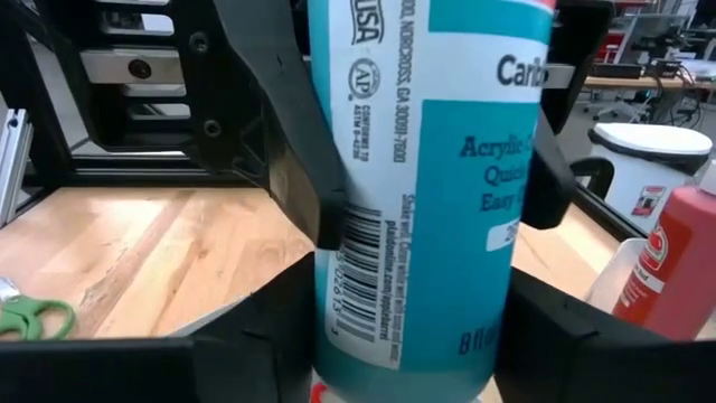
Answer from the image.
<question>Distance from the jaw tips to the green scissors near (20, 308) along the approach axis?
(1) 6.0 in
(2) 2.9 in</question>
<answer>(1) 6.0 in</answer>
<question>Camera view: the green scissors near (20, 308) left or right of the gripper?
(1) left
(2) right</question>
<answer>(1) left</answer>
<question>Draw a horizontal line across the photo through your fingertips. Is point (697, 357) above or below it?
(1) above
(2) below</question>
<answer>(2) below</answer>
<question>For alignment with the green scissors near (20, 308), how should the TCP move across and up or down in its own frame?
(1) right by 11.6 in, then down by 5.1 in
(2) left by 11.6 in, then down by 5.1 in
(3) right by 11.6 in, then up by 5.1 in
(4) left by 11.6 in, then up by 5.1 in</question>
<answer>(2) left by 11.6 in, then down by 5.1 in</answer>
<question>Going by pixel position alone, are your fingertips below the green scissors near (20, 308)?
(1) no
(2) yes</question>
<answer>(1) no</answer>
